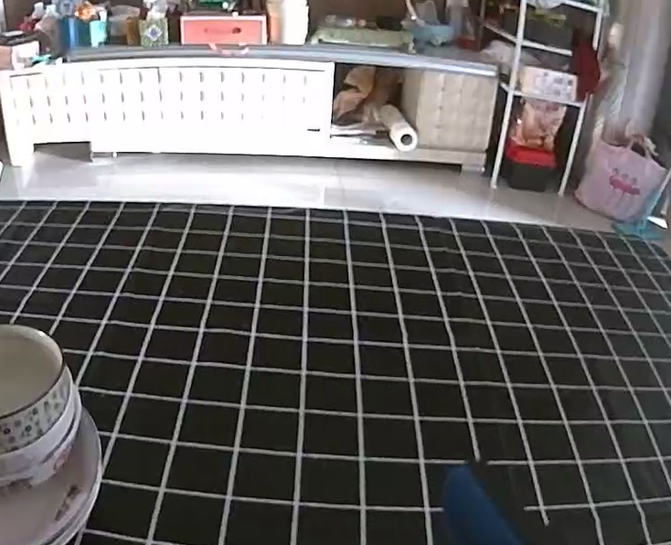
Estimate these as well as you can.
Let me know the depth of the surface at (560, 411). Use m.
0.494

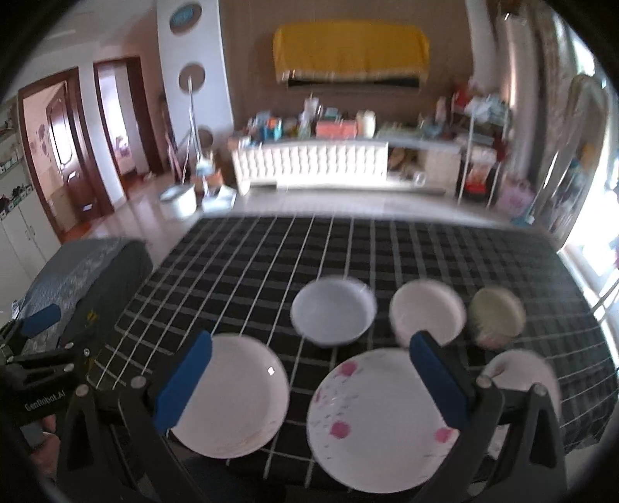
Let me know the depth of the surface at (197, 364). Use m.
0.086

